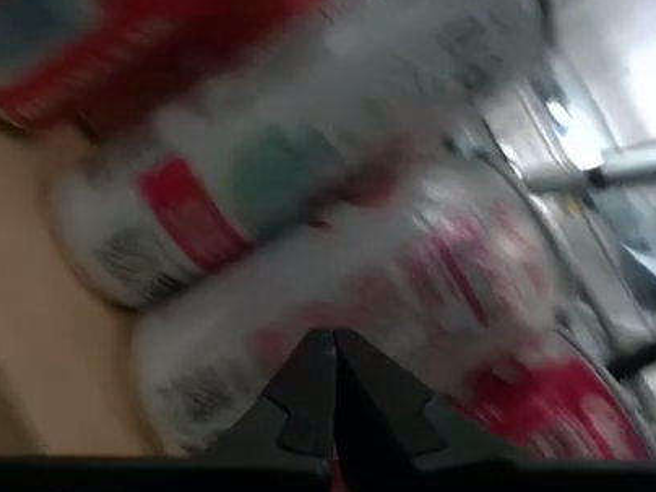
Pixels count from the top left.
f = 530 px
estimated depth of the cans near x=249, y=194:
15.5 cm
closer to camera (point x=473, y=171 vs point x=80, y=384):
point x=80, y=384
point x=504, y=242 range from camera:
13.8 cm
